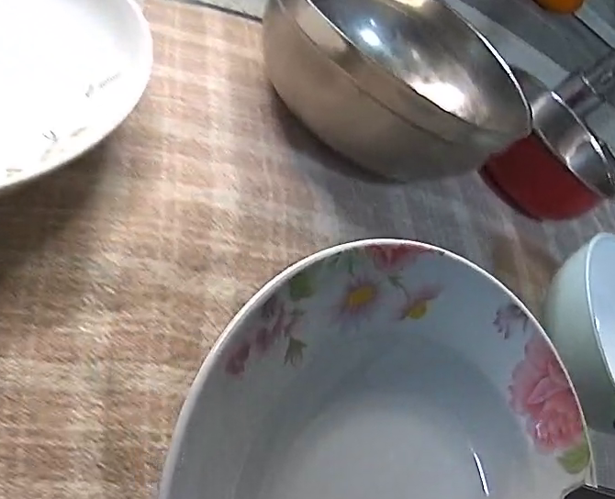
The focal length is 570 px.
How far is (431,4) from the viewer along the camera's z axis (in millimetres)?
314

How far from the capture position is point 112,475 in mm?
154

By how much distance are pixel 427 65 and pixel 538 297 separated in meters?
0.149

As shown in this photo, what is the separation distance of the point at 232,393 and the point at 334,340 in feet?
0.139

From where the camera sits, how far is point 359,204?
275mm

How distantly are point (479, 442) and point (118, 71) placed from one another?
0.203 m

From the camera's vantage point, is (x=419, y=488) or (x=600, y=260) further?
(x=600, y=260)

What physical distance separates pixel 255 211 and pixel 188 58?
99 millimetres

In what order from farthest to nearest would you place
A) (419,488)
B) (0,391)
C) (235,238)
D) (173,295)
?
(235,238) → (173,295) → (419,488) → (0,391)

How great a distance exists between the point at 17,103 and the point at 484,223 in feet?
0.840

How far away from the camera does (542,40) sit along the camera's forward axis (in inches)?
21.78

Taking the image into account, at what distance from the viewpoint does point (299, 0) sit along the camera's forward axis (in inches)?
8.74

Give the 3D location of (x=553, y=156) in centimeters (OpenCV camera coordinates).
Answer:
(14.6, -6.1, 31.1)

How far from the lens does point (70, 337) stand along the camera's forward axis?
0.171m

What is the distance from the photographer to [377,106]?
8.89 inches

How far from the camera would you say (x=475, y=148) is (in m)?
0.241

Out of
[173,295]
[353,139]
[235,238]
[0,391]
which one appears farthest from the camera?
[353,139]

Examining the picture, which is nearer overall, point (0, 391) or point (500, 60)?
point (0, 391)

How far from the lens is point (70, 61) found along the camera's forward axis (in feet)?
0.751

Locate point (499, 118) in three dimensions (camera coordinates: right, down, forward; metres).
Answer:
(0.105, -0.074, 0.290)

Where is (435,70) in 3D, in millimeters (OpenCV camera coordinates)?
(78, -108, 318)

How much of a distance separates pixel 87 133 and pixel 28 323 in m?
0.073

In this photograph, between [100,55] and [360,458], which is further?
[100,55]
